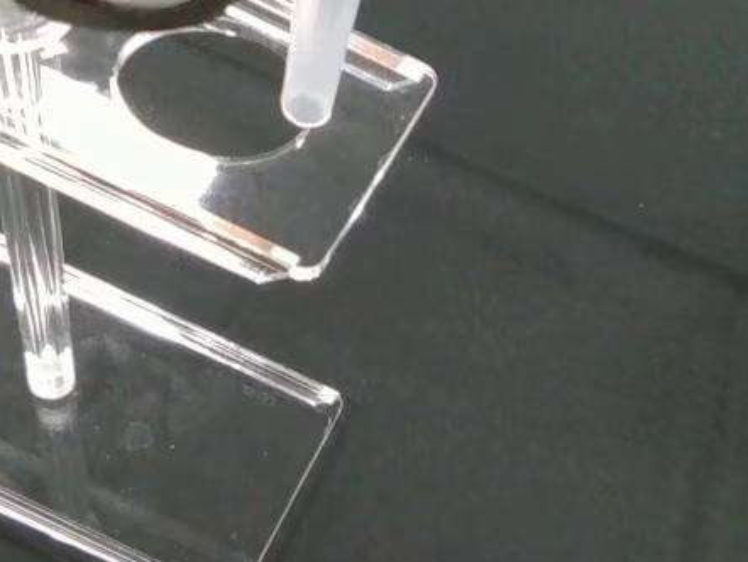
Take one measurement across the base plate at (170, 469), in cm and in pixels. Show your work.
Actual span ~ 10.1 cm
Edge pixels: (12, 519), (118, 292)
Apparent span = sqrt((118 - 12)**2 + (519 - 292)**2) = 251 px
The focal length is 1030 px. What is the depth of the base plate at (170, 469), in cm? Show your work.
Distance = focal length * actual span / apparent span = 1030 * 10.1 / 251 = 41.4 cm
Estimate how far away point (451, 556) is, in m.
0.394
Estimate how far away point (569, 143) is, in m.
0.537
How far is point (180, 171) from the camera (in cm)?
22.6
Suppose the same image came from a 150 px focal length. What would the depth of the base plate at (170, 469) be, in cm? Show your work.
Distance = focal length * actual span / apparent span = 150 * 10.1 / 251 = 6.0 cm
